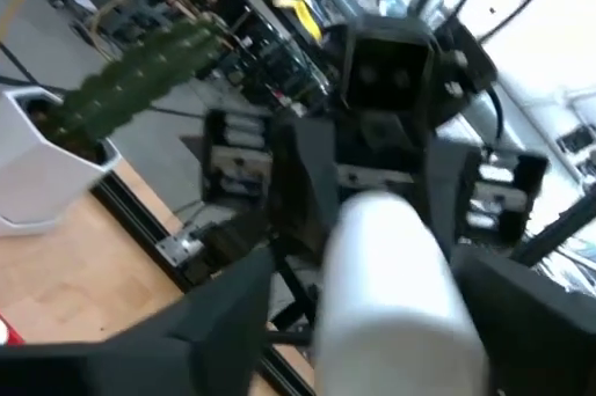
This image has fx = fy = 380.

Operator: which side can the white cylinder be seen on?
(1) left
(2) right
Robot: 2
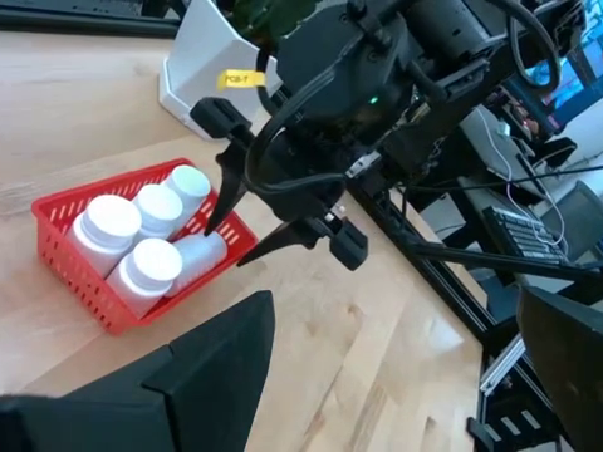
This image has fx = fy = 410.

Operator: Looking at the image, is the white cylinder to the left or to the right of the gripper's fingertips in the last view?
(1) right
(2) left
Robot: 2
